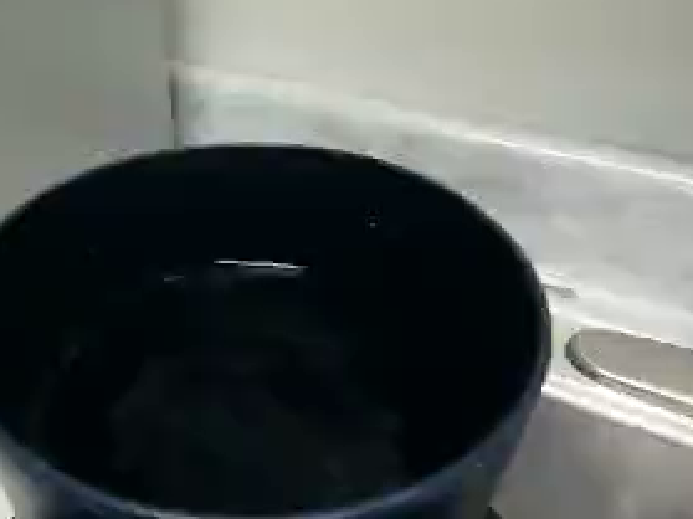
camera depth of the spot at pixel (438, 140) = 47.7 cm
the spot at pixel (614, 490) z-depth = 38.3 cm
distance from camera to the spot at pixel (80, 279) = 11.1 cm
